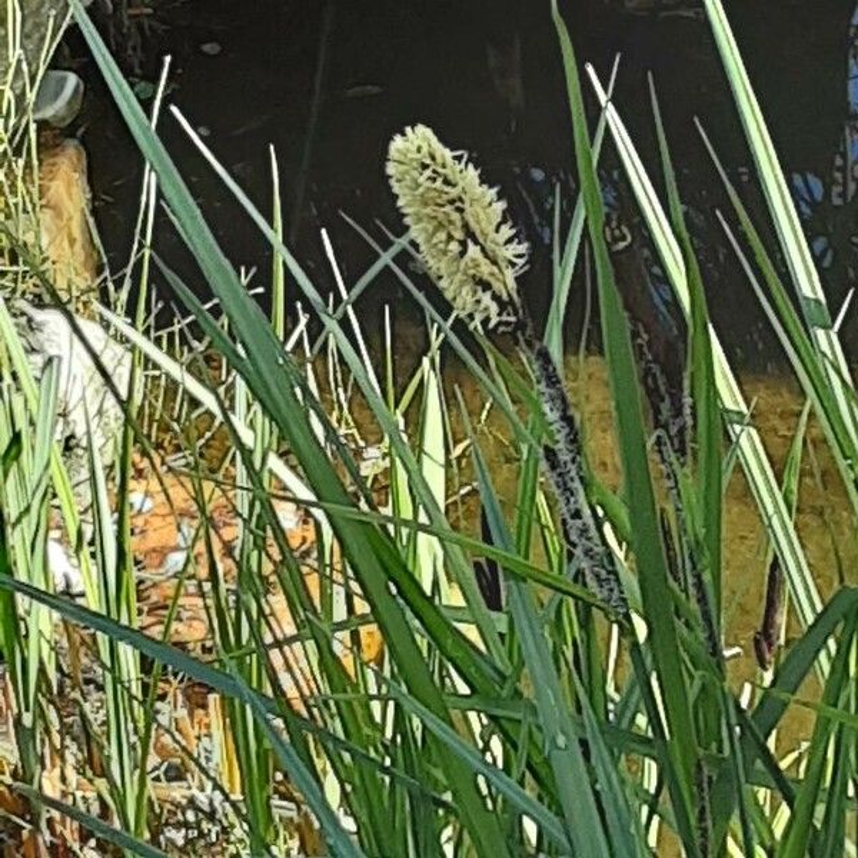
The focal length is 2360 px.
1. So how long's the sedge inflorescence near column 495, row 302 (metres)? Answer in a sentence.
I'd say 0.110 m.
